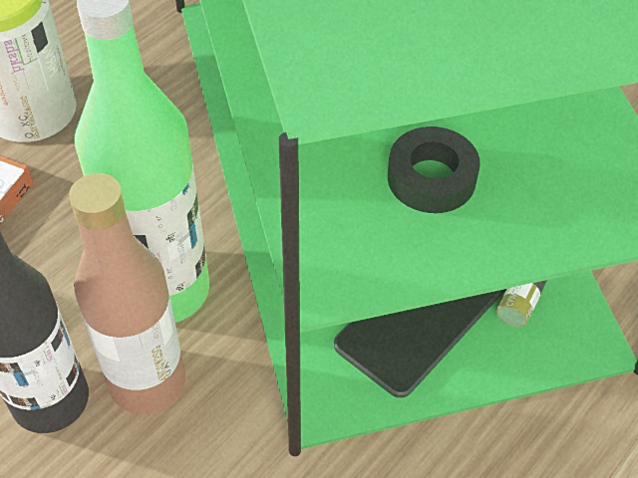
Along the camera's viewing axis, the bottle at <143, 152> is 624 millimeters out.
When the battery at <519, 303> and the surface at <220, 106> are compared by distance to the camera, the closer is the battery at <519, 303>.
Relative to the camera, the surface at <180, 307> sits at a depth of 768 millimeters.
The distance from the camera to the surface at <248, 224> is 835 millimeters.
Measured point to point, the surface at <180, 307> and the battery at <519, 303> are 269 millimeters apart.
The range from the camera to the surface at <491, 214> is 630 millimeters.
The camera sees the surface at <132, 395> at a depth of 709 millimeters.
